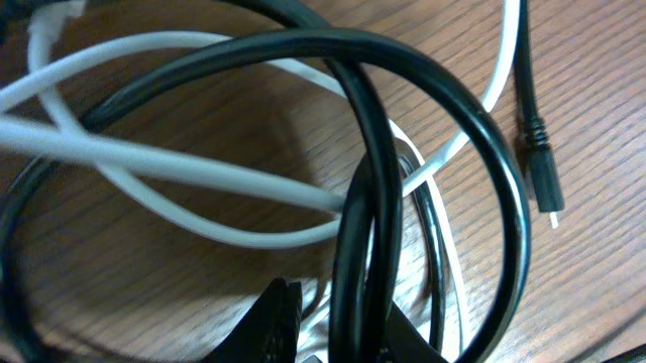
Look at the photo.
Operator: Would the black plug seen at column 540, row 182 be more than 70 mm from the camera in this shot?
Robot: Yes
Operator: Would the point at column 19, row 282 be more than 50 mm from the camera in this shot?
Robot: Yes
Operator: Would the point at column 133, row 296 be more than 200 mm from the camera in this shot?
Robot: No
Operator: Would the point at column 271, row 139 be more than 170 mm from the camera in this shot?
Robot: No
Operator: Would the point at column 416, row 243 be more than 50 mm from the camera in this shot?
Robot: Yes
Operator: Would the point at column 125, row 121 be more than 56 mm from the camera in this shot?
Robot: Yes
